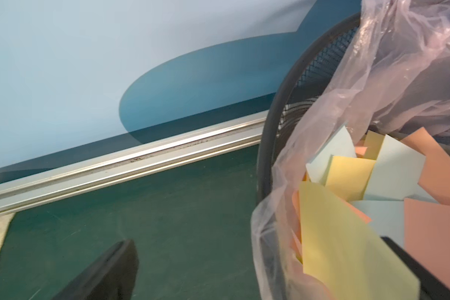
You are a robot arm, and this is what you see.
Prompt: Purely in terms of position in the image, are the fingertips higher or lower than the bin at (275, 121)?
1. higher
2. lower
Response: 2.

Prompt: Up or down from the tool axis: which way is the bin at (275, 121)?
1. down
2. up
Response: 2.

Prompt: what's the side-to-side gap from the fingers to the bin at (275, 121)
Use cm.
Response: right by 1.1 centimeters

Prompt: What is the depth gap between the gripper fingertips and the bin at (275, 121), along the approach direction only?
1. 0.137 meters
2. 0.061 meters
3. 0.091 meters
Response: 2.

